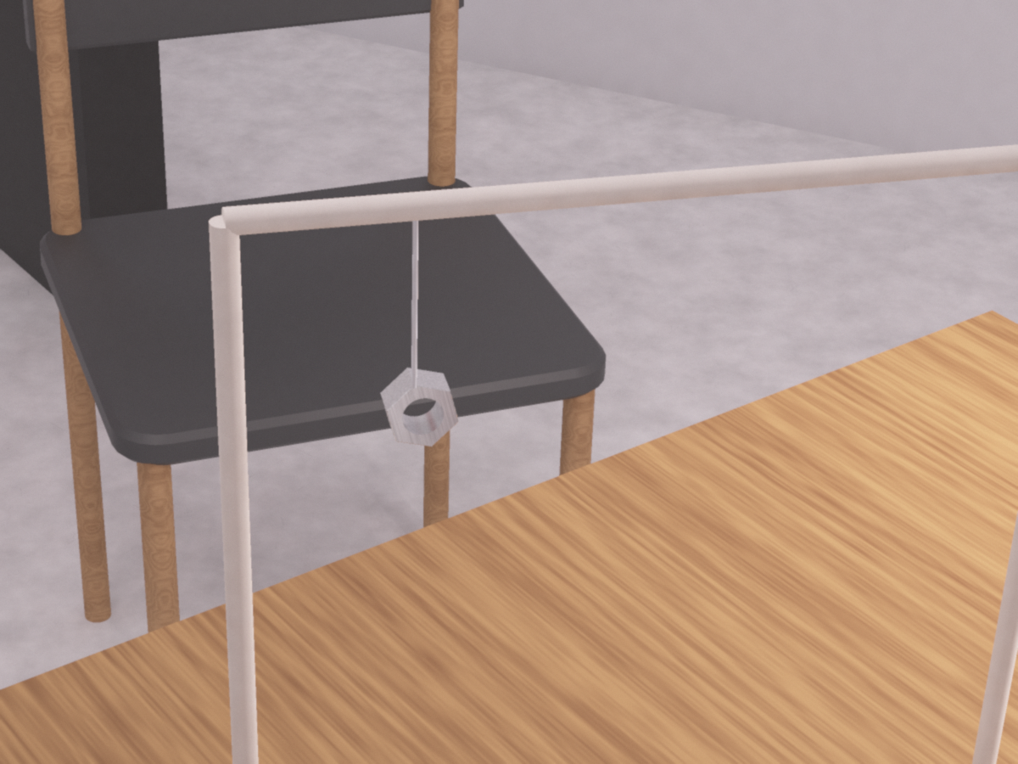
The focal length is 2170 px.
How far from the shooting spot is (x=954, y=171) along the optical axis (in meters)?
0.83

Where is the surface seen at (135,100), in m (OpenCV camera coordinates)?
(-0.466, -0.351, 2.703)

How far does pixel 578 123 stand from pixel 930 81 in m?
0.56

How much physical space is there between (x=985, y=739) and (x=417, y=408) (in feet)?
2.96

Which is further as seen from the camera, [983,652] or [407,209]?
[983,652]

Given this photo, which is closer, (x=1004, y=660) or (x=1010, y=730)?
(x=1004, y=660)

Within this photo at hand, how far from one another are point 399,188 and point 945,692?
1.11 meters

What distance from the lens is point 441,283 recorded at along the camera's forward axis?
2010 millimetres

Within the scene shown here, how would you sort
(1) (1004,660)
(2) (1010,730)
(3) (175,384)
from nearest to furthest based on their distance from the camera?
(1) (1004,660), (2) (1010,730), (3) (175,384)

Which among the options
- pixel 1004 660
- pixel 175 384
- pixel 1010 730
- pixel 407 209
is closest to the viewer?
pixel 407 209

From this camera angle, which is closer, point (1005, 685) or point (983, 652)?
point (1005, 685)

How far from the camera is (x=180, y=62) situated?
363.9 cm

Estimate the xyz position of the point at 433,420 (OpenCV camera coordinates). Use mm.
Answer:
(-29, 15, 845)

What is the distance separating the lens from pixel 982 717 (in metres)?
0.99

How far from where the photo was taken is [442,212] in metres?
0.79

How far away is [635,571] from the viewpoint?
1.28 metres

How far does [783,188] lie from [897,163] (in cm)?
4.6

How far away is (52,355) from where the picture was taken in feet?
9.14

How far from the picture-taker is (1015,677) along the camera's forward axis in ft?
3.95

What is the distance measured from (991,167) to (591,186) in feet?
0.53

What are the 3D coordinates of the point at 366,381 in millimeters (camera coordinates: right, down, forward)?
(-122, 0, 1852)

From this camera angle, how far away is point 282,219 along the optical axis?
0.77 m

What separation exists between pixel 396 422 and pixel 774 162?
259.7 cm
